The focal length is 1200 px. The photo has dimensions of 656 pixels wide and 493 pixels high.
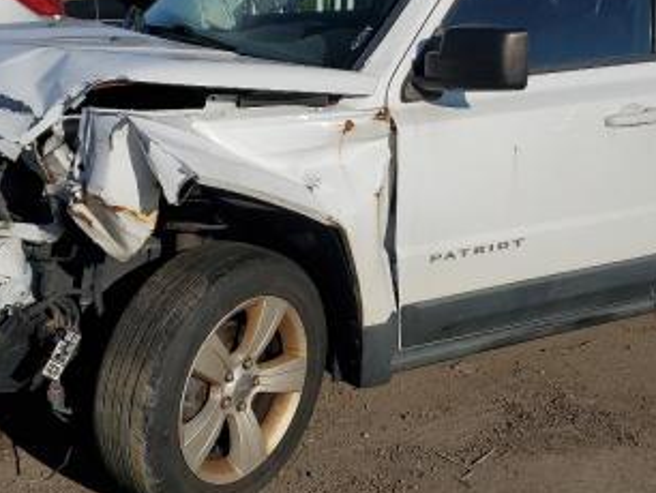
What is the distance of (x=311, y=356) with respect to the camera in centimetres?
371

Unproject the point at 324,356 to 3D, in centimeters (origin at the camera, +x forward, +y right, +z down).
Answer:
(376, -1, 34)

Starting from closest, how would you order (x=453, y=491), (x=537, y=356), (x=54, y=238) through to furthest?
(x=54, y=238) < (x=453, y=491) < (x=537, y=356)

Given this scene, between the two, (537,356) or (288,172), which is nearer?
(288,172)

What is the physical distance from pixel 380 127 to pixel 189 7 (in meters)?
1.30

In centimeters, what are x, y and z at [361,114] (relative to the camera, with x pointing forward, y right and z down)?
(354, 10, -39)

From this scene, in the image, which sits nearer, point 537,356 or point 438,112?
point 438,112

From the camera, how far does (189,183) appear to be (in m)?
3.19

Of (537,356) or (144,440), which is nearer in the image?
(144,440)

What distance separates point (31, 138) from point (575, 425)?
2310mm

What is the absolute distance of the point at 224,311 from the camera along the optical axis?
339 cm

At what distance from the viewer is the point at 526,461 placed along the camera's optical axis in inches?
162

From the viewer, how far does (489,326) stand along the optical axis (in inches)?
159

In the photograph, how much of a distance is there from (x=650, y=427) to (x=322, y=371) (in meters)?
1.39

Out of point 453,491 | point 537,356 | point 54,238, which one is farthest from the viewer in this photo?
point 537,356

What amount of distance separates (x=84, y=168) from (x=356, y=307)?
1011 millimetres

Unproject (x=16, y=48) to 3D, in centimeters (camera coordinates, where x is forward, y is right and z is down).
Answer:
(373, -97, -62)

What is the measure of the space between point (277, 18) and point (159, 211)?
3.62 ft

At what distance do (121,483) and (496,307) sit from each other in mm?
1350

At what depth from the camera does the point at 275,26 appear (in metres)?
4.17

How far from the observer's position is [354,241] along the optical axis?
11.7ft

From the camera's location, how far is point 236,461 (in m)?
3.66

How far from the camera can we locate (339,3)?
406 centimetres
